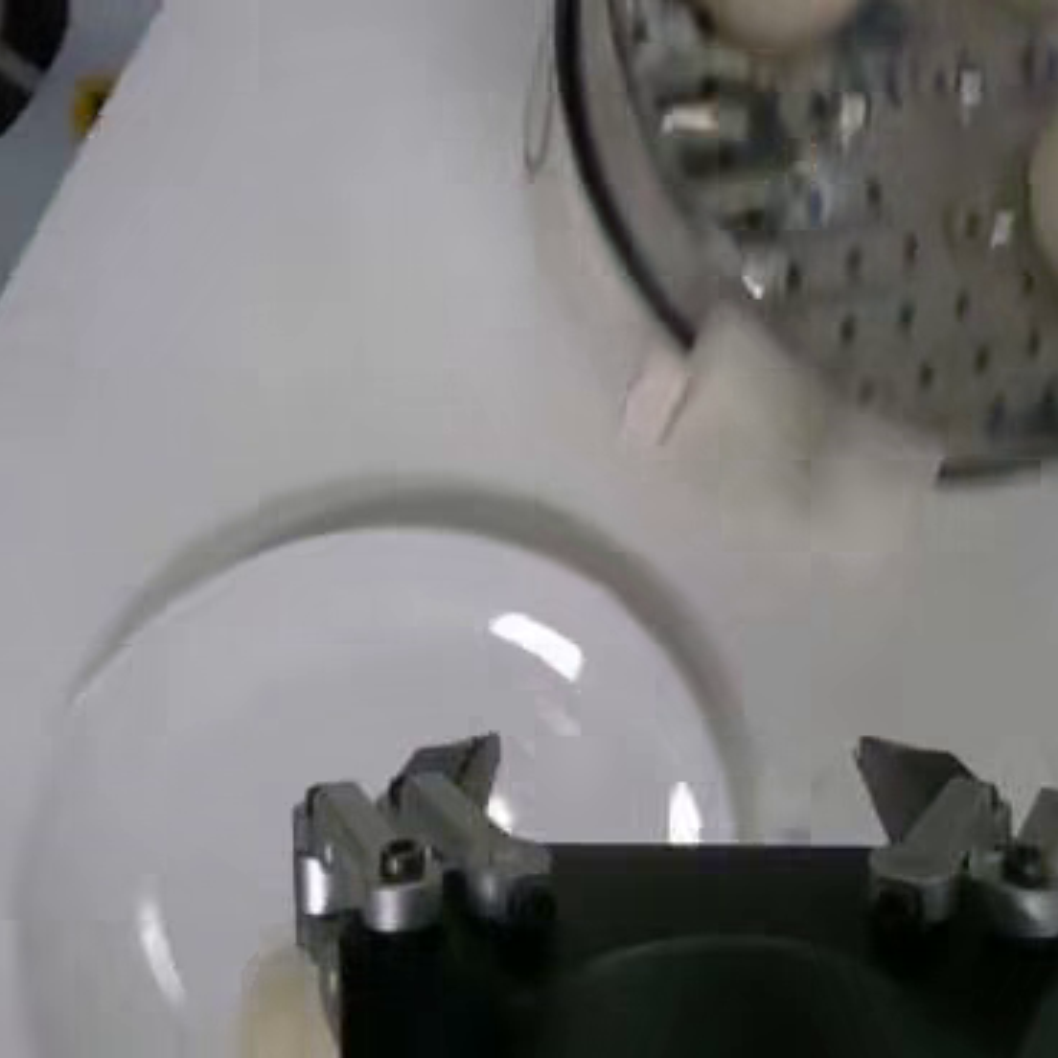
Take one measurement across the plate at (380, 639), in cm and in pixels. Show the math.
True size ≈ 28.9 cm
Edge pixels: (16, 903), (647, 631)
Size in pixels = √((647 - 16)² + (903 - 631)²) = 687 px
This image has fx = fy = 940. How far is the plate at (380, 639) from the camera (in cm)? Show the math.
Distance from the camera = focal length · true size / size in pixels = 940 · 28.9 / 687 = 39.5 cm
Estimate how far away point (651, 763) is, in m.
0.464
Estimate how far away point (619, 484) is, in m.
0.470
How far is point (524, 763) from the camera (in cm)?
45.6
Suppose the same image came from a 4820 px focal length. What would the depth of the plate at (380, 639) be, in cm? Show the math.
Distance from the camera = focal length · true size / size in pixels = 4820 · 28.9 / 687 = 202.8 cm
